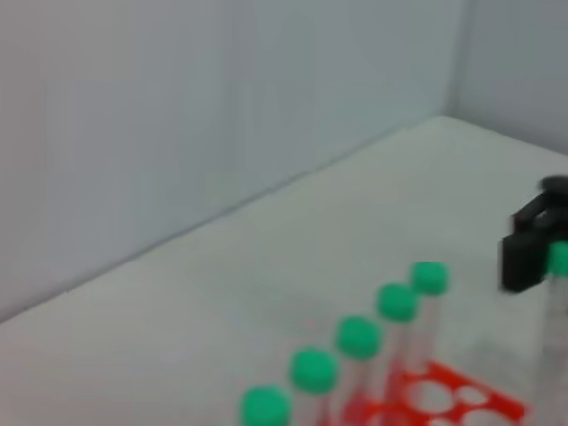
[request] How far off is point (540, 74) from whoever took this picture? Roughly is fine.
[reply] Looks like 93 cm.
[request] Of point (329, 377) and point (109, 153), which one is farther from the camera?
[reply] Point (109, 153) is the more distant one.
[request] Distance from camera to point (284, 249): does it exceed 100 cm?
[reply] No
[request] How far is point (495, 137) from where the picture was taken? Roughly is fine.
[reply] Roughly 94 cm.
[request] distance camera point (7, 179)
Roughly is fine.
[reply] It's roughly 54 cm from the lens.
[request] How far from the camera would you say point (308, 409) is? Roughly is fine.
[reply] I'd say 38 cm.
